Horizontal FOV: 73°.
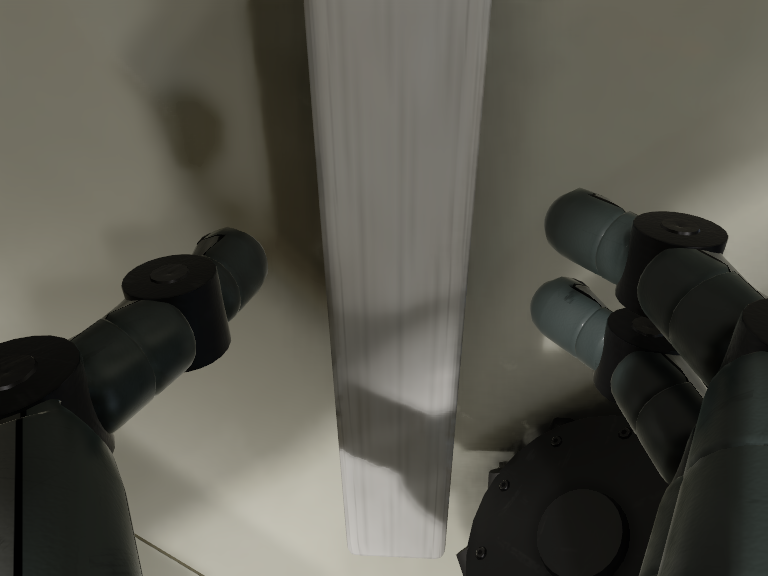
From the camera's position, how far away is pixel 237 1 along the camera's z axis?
169mm

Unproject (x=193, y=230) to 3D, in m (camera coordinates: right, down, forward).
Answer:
(-0.078, -0.024, 0.213)

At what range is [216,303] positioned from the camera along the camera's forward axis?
0.352 ft

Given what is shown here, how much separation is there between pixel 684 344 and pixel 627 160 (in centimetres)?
12.6

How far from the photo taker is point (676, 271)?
88 mm

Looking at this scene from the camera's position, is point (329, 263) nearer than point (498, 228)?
Yes

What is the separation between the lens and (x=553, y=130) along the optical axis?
0.185 meters

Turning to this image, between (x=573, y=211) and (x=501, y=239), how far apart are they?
0.318ft

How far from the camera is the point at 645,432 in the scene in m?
0.095

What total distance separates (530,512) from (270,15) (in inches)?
8.63

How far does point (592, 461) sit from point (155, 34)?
9.26 inches

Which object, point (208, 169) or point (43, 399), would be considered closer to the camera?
point (43, 399)

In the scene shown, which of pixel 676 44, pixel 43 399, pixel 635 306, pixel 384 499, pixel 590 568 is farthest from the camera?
pixel 590 568

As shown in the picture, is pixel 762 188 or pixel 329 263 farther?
pixel 762 188

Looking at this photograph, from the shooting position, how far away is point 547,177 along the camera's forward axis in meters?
0.194

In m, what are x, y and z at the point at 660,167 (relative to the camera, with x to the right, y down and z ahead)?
(0.100, -0.044, 0.189)

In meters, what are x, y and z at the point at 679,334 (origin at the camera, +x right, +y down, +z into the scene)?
(0.047, 0.007, 0.084)

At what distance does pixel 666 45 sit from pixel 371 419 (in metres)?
0.151

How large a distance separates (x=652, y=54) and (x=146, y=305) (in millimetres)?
171

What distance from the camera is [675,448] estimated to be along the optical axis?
0.288 feet

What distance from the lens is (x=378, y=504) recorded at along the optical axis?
0.488 ft

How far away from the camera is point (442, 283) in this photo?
10.9 centimetres

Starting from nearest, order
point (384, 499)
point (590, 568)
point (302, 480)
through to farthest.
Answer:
point (384, 499) < point (590, 568) < point (302, 480)
